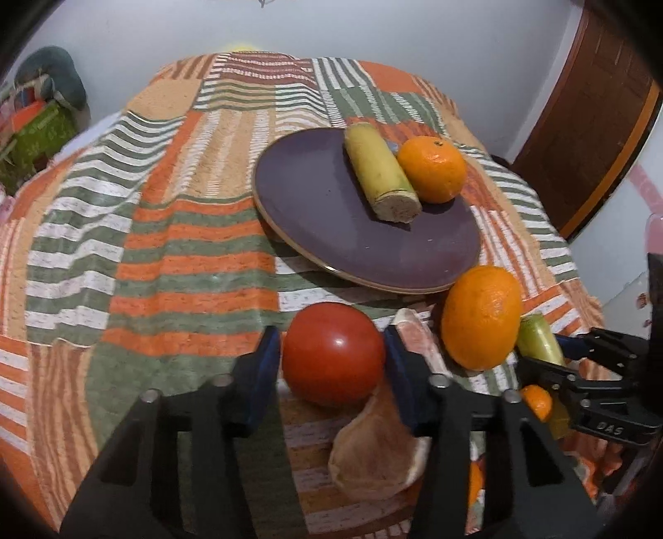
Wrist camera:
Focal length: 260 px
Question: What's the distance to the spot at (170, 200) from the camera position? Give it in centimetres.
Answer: 16.0 cm

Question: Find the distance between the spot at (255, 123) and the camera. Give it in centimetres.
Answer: 25.5 cm

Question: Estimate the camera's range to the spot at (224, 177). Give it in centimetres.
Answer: 18.8 cm

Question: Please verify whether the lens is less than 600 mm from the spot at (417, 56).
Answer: no

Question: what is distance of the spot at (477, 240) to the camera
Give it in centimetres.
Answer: 18.7 cm

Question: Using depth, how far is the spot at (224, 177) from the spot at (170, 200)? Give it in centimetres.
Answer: 5.0 cm

